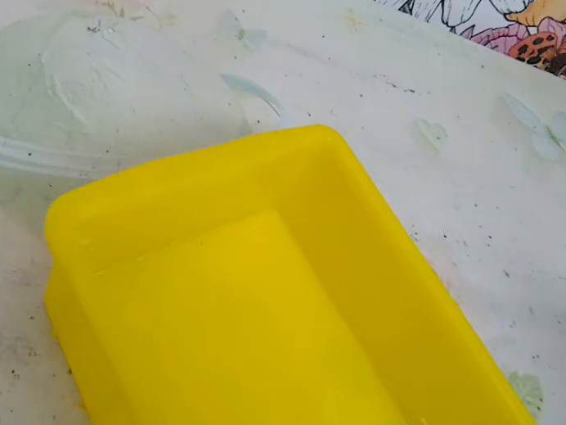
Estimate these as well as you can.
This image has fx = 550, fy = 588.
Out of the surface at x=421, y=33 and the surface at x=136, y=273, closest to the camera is the surface at x=136, y=273.
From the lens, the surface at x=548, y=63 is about 0.721m away.
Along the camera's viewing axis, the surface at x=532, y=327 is 0.446m out.
